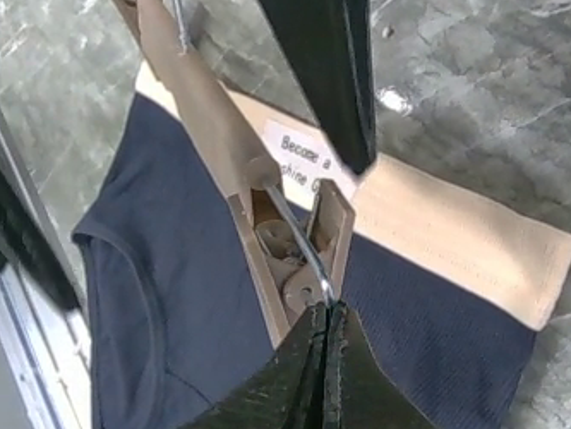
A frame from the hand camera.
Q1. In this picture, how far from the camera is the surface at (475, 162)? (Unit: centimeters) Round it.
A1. 26 centimeters.

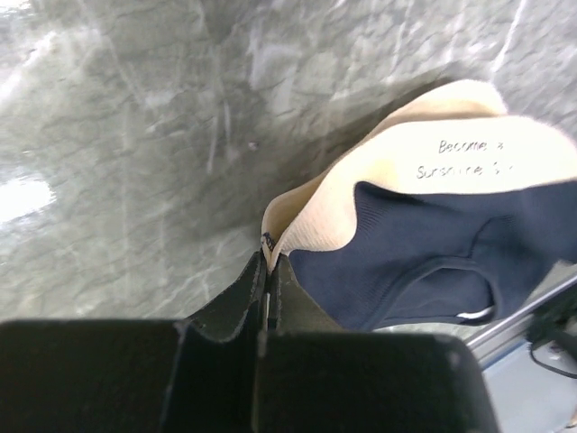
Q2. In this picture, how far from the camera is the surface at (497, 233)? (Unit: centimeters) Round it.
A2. 24 centimeters.

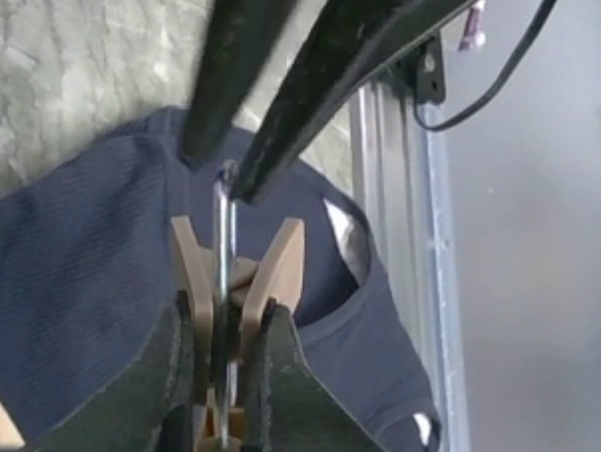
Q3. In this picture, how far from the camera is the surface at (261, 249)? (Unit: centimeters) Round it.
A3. 33 centimeters.

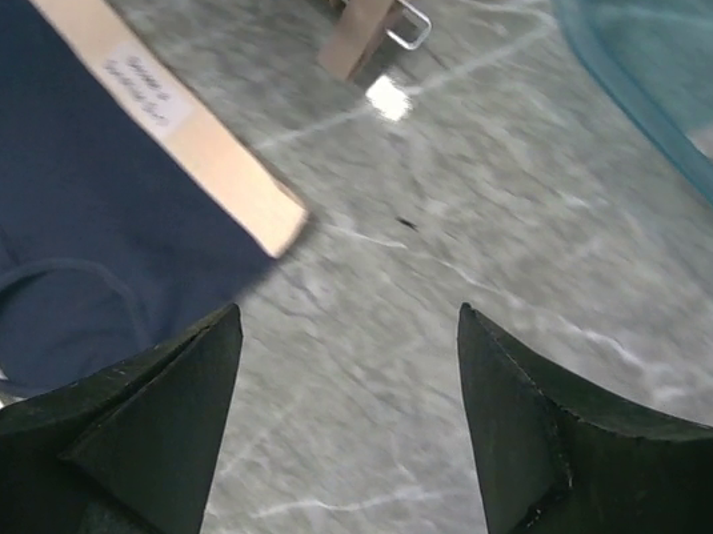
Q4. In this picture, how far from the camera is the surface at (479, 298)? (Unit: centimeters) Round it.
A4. 31 centimeters.

